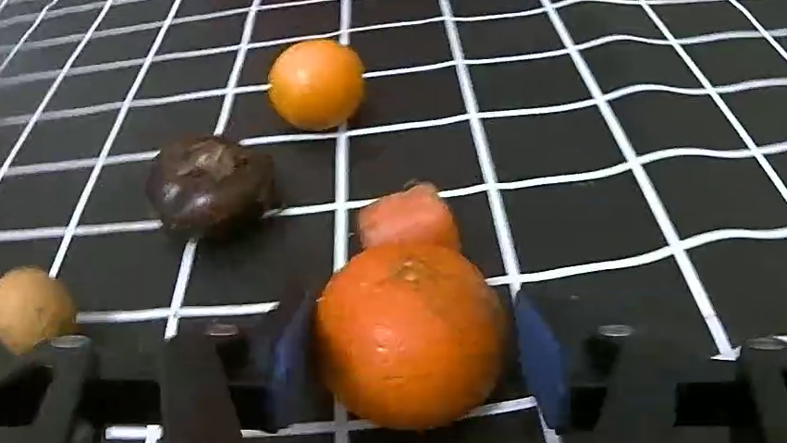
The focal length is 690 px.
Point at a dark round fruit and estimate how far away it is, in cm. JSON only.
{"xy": [211, 185], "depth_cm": 19.5}
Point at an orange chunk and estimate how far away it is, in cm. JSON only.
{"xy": [410, 219], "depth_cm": 17.2}
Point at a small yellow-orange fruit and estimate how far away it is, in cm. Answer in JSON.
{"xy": [317, 85], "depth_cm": 23.1}
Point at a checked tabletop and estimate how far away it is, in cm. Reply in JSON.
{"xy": [743, 143], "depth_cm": 21.8}
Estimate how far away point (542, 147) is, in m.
0.23
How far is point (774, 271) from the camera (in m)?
0.17
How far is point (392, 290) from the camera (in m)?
0.14
